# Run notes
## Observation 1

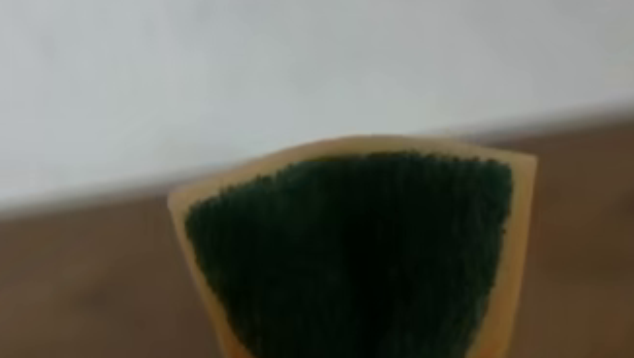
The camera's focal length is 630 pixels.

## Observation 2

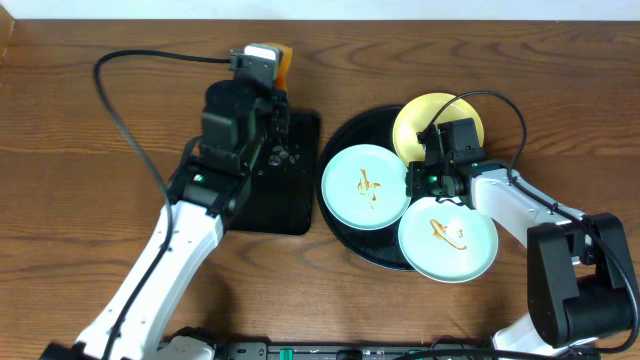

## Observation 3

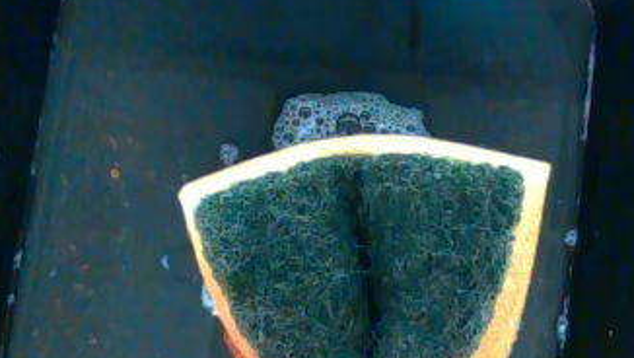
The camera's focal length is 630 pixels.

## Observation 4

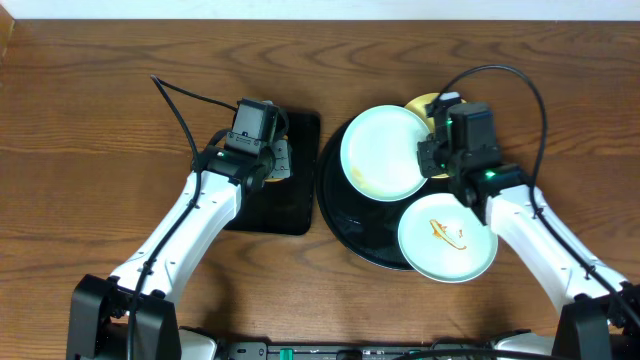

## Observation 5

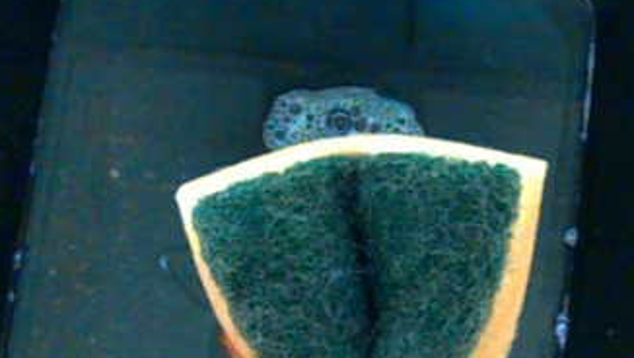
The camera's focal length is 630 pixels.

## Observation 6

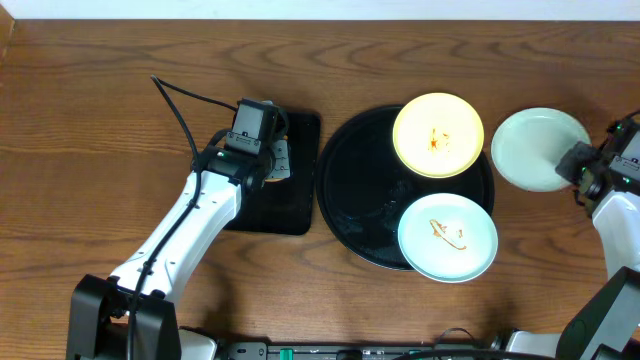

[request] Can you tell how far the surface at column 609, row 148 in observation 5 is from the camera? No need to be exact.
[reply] 8 inches.
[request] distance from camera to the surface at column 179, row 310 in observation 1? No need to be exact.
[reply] 17 inches.
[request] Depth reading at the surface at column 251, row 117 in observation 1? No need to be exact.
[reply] 19 inches.
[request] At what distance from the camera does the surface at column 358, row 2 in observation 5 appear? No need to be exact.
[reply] 8 inches.
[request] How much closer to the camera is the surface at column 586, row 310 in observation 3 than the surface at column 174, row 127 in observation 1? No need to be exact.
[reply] 11 inches.
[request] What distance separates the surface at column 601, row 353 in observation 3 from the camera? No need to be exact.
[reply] 7 inches.
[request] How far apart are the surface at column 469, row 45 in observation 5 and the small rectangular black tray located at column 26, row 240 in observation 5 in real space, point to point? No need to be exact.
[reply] 6 inches.
